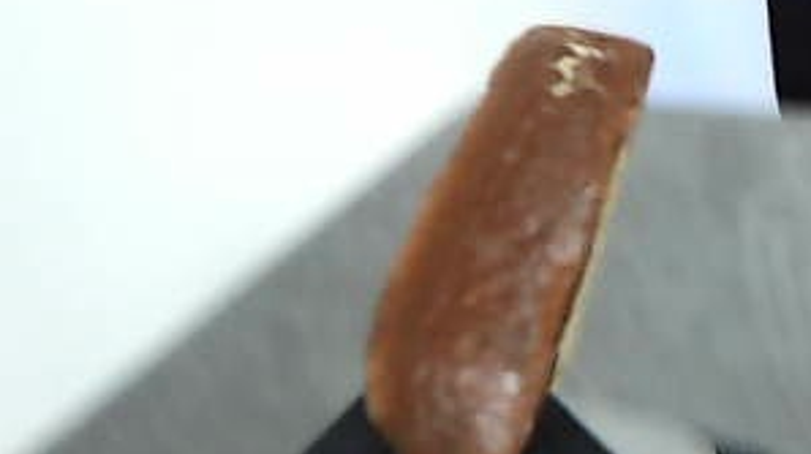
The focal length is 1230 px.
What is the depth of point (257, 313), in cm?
79.9
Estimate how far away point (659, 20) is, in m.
1.357
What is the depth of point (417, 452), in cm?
10.5
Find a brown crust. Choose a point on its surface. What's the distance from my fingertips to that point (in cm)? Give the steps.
Where the fingertips would meet: at (452, 408), depth ≈ 13.3 cm
Brown crust: at (477, 300), depth ≈ 10.6 cm
Ahead = object depth − fingertip depth = 10.6 − 13.3 = -2.7 cm
Right of the fingertips ≈ 0.2 cm
Down from the fingertips ≈ -1.5 cm
Distance = √(ahead² + right² + down²) = √((-2.7)² + 0.2² + (-1.5)²) = 3.1 cm
